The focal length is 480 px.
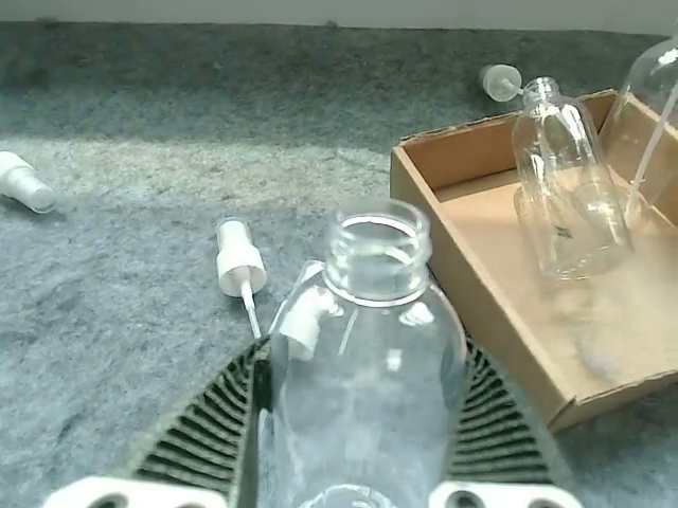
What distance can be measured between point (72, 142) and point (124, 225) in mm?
95

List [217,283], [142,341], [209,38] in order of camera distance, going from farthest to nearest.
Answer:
1. [209,38]
2. [217,283]
3. [142,341]

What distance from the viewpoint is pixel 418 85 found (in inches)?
14.36

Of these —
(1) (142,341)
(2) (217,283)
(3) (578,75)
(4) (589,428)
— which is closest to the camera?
(4) (589,428)

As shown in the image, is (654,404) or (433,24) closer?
(654,404)

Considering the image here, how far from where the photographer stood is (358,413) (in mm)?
100

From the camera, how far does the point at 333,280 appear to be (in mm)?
100

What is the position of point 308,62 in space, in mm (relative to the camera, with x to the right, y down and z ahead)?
(-35, -154, 384)

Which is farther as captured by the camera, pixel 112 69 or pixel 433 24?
pixel 433 24

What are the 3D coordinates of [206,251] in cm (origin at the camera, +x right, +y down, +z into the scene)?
(-8.0, -0.2, 26.2)

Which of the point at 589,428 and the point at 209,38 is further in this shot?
the point at 209,38

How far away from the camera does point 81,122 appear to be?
0.334 metres

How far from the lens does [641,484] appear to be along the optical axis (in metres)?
0.189

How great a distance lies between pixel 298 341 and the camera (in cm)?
10.4

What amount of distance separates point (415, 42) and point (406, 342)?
0.366 m

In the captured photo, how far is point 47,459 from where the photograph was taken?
193 mm

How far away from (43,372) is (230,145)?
17.3 cm

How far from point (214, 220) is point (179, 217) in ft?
0.067

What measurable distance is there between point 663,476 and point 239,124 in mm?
307

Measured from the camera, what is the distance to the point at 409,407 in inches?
3.93

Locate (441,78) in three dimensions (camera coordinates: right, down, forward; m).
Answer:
(0.069, -0.136, 0.370)

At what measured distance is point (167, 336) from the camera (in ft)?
0.750

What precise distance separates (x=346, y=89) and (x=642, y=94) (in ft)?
0.658
